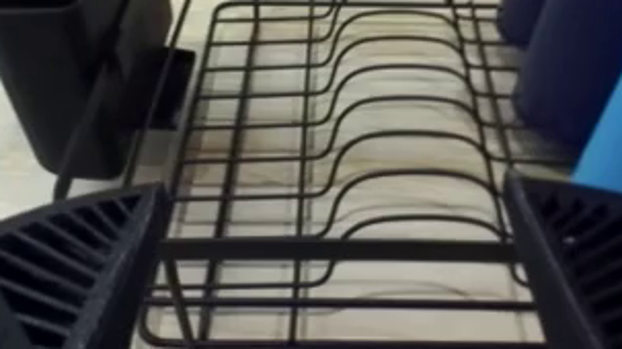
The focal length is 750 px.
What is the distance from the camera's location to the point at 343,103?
1.481 feet

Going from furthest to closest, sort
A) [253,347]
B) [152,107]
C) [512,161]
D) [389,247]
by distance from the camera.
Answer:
[512,161] → [152,107] → [253,347] → [389,247]

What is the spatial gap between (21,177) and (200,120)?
0.332ft

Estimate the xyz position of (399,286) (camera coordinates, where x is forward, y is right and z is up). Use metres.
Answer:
(0.354, 0.041, -0.052)

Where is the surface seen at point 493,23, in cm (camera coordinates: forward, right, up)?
(51.1, 12.6, 10.5)

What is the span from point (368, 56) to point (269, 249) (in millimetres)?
256

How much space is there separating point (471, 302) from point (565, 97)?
127 millimetres

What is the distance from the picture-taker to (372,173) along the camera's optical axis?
0.399m

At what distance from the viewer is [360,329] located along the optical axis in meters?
0.337

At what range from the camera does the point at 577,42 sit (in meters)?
0.360

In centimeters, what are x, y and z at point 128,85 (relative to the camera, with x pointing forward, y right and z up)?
(36.1, -8.8, 4.3)

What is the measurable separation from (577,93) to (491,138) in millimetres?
66

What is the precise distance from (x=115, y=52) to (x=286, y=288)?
0.435 feet

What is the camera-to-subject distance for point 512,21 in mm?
443

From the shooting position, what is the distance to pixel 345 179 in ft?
1.327

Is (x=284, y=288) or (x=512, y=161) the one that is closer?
(x=284, y=288)

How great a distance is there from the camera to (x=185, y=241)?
256 mm

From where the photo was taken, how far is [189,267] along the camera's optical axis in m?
0.358

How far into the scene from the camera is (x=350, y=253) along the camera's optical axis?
0.831 feet

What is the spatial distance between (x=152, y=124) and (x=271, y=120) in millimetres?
78

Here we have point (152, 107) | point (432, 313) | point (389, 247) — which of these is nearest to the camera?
point (389, 247)

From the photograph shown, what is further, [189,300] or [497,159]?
[497,159]

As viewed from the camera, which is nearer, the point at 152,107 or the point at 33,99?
the point at 33,99
